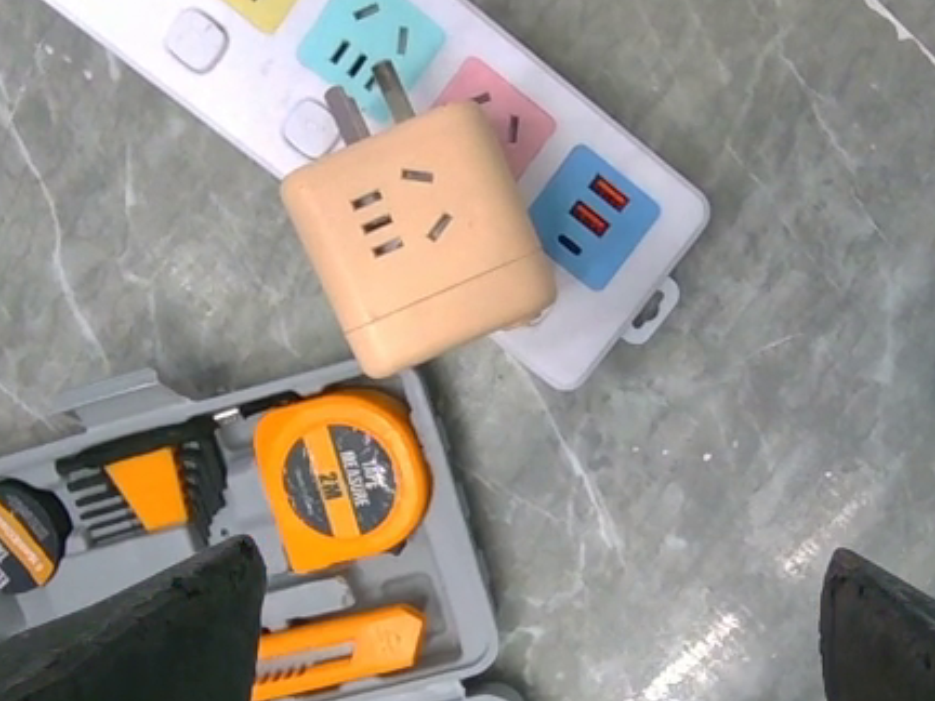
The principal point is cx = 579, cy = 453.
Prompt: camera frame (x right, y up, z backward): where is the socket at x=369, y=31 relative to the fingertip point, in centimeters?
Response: [-5.8, 14.5, -13.2]

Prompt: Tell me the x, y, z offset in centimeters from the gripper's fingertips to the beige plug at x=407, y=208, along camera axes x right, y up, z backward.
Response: [-3.8, 8.0, -8.8]

